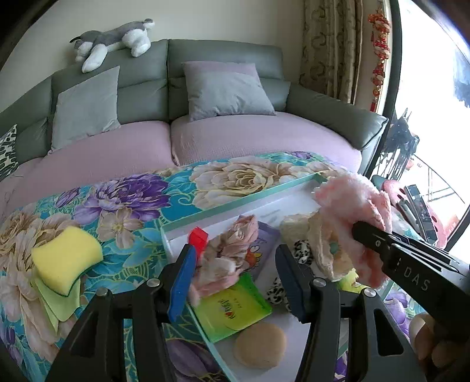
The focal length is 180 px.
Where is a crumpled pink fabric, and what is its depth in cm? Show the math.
Position in the image: (226, 255)
Opposite edges: (205, 246), (240, 274)
Span in the image = sqrt((240 - 205)**2 + (274 - 246)**2) = 45 px
Real span ~ 4.4 cm
Depth = focal length * real span / span in the image = 180 * 4.4 / 45 = 17.6 cm
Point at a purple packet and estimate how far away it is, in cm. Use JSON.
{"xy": [264, 241], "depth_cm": 22.2}
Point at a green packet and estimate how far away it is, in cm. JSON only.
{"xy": [232, 308], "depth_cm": 14.3}
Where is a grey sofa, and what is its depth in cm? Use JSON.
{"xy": [223, 58], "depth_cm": 79.7}
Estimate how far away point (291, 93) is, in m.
0.981
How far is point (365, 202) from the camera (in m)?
0.131
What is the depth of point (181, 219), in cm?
22.0
